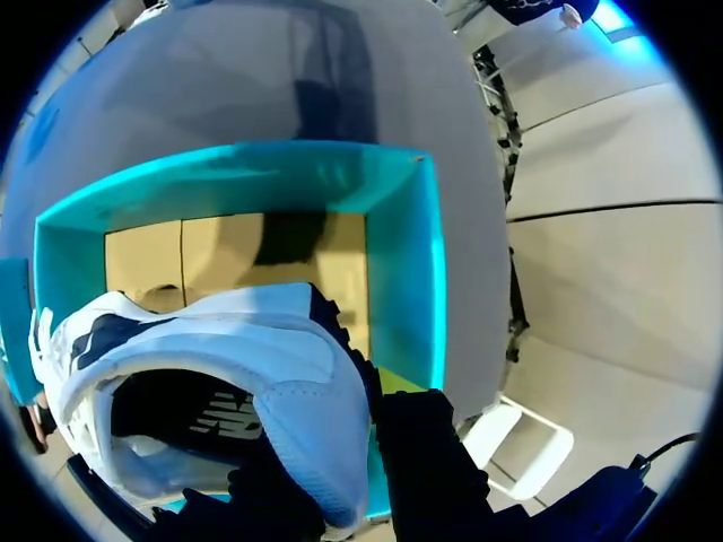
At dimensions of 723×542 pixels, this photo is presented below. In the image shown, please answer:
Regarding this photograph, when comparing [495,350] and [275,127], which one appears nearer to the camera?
[275,127]

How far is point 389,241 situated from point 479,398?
1.052 ft

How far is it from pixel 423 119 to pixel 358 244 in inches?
8.39

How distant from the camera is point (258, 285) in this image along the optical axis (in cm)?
23.6

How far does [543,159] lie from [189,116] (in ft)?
5.085

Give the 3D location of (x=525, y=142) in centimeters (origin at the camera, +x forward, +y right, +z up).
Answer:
(113.2, 112.2, 90.4)

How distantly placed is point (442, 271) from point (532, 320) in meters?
1.453

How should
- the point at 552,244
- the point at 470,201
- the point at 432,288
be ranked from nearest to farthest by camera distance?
the point at 432,288 → the point at 470,201 → the point at 552,244

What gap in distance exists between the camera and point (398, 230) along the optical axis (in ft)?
0.583

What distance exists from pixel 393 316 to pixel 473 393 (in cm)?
25.3

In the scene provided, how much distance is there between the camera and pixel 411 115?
0.907ft

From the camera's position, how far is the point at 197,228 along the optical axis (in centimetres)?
21.6

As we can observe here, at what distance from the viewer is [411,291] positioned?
0.530 feet

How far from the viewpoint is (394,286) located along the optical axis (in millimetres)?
192

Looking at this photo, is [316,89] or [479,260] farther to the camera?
[479,260]

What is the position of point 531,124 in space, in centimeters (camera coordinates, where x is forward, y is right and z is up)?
(107.2, 118.7, 105.0)

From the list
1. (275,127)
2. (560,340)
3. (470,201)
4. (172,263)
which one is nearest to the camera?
(172,263)

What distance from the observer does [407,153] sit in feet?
0.412

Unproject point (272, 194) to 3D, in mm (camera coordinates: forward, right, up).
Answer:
(181, -72, 68)

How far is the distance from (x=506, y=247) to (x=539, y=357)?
1.269 meters

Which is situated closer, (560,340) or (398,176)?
(398,176)

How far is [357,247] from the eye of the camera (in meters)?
0.261

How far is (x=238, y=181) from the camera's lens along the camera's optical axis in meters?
0.142
